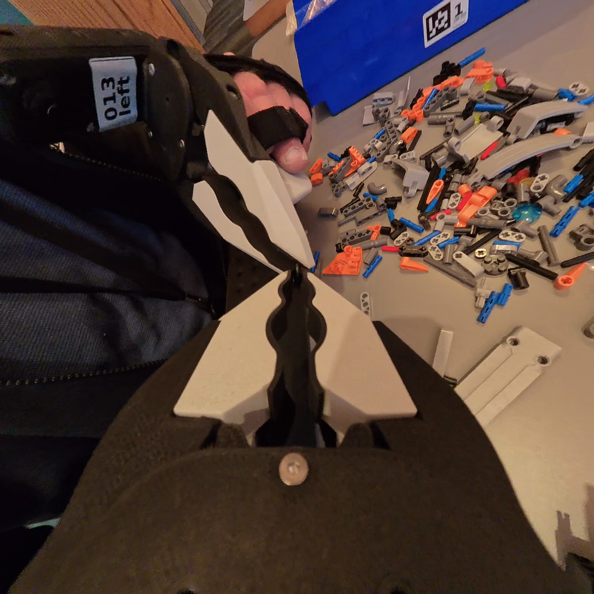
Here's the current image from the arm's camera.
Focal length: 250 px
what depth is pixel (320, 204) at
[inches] 11.6in
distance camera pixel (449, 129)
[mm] 236mm
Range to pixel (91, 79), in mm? 134mm
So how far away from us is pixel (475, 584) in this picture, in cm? 3.7cm
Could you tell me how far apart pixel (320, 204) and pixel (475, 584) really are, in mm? 299mm
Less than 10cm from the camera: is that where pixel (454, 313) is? no
